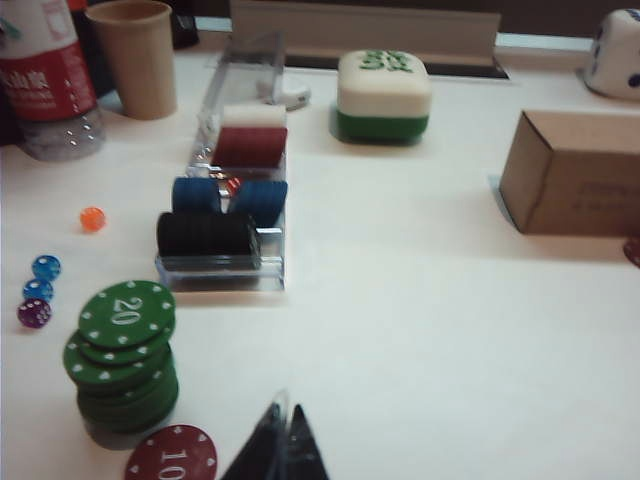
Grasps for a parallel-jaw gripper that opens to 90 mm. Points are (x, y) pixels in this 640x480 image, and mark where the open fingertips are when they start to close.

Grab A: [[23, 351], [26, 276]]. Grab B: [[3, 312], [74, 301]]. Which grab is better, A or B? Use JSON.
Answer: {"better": "B", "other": "blocked"}

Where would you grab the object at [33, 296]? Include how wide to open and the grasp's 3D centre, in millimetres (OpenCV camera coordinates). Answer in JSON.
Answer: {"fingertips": [[4, 312], [73, 300]], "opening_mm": 36, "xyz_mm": [-166, 37, 262]}

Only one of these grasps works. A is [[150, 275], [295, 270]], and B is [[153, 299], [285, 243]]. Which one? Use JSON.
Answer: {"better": "A", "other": "slips"}

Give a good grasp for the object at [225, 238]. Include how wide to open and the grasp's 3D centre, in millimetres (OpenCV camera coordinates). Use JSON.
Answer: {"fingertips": [[145, 279], [294, 257]], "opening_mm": 89, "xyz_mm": [-65, 16, 278]}

